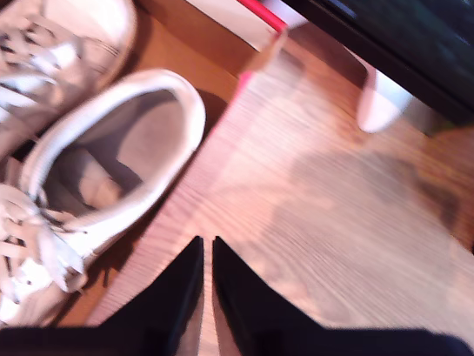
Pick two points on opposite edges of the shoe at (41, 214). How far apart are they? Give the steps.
True span ≈ 7.5 cm
Edges: (6, 184), (93, 260)
Apparent span = sqrt((93 - 6)^2 + (260 - 184)^2) = 116 px
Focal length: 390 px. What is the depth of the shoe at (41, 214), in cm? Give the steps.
Distance = focal length * true span / apparent span = 390 * 7.5 / 116 = 25.2 cm
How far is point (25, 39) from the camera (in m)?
0.284
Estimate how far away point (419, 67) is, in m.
0.241
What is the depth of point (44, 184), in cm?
25.2
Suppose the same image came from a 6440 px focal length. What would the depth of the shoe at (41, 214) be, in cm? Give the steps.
Distance = focal length * true span / apparent span = 6440 * 7.5 / 116 = 416.4 cm
